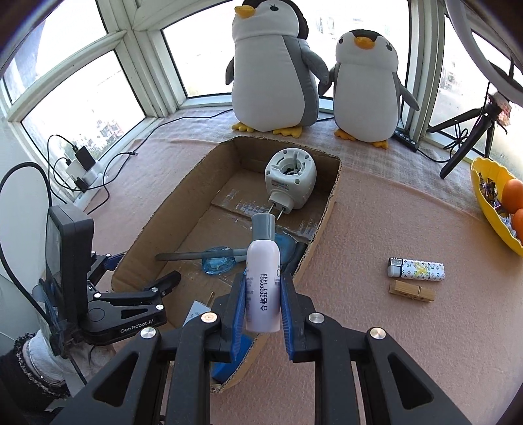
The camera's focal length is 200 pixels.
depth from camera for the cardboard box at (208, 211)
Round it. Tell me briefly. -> The cardboard box at (208, 211) has a depth from the camera of 11 inches.
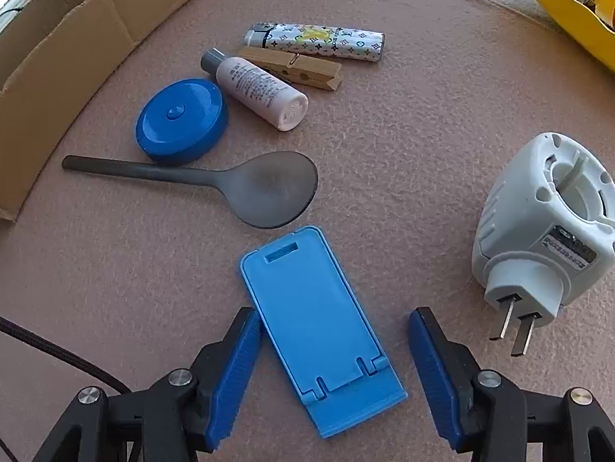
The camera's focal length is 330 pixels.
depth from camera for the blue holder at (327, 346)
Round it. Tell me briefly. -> The blue holder at (327, 346) has a depth from the camera of 4 inches.
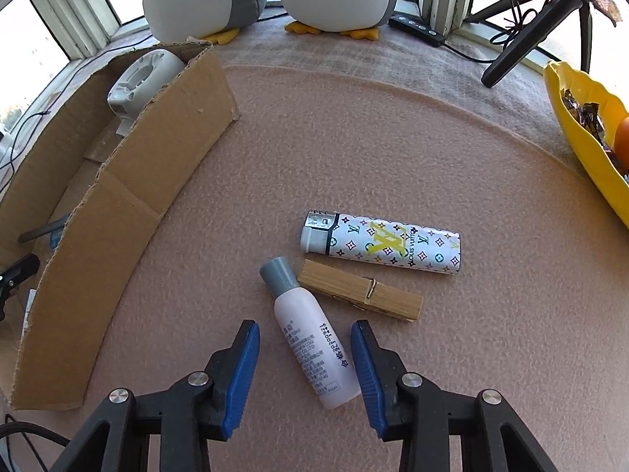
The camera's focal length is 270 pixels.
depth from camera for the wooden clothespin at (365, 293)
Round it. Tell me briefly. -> The wooden clothespin at (365, 293) has a depth from the camera of 5 inches.
